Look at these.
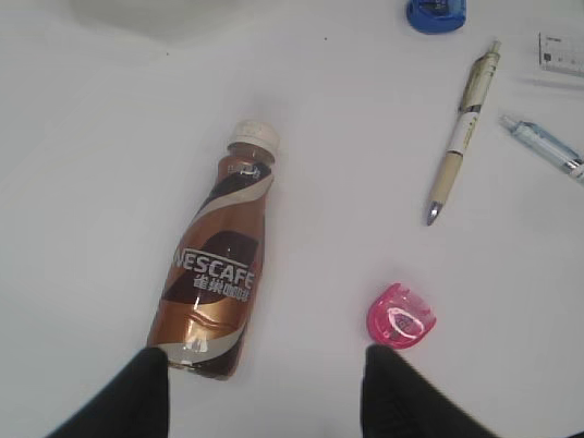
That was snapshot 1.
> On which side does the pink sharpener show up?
right
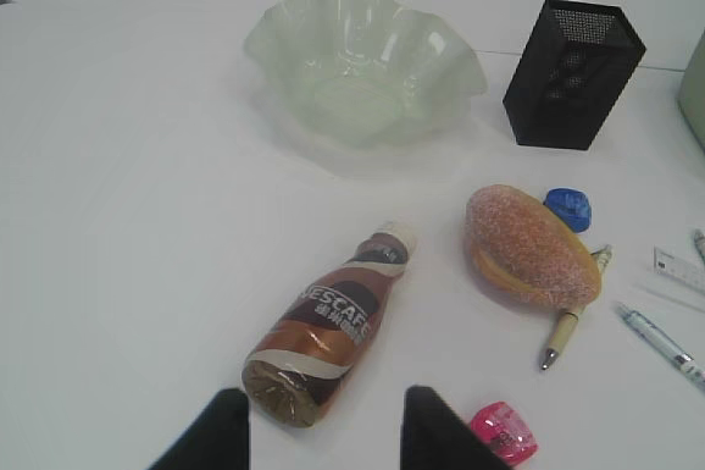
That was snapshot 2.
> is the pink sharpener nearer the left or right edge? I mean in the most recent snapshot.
right
